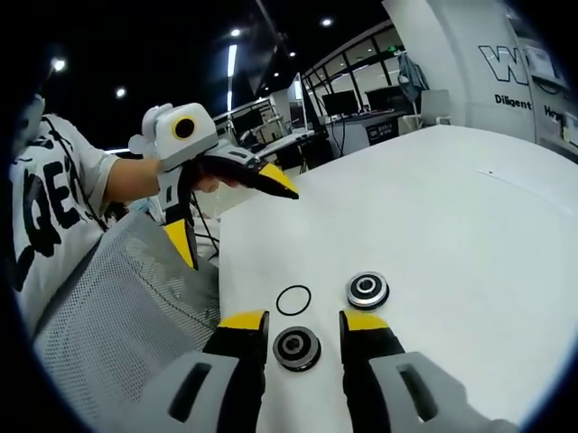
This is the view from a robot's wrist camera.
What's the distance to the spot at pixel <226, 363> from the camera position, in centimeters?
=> 5.4 cm
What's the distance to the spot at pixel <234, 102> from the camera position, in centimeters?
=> 410.2 cm
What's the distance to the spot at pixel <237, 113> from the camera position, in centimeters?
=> 433.7 cm
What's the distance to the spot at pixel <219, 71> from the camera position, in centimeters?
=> 261.9 cm
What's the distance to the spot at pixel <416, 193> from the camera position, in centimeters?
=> 30.3 cm
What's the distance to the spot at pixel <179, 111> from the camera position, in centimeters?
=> 15.0 cm
